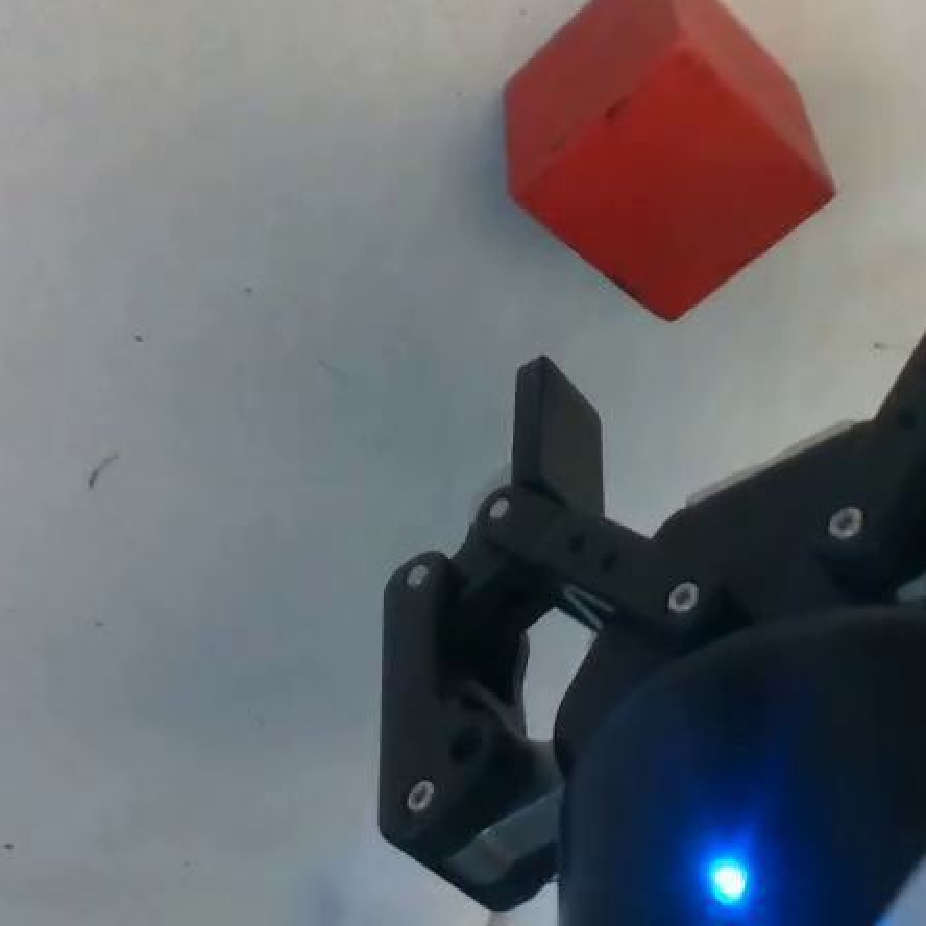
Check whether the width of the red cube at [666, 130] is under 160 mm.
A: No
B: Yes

B

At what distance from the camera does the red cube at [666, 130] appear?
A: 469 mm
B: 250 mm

B

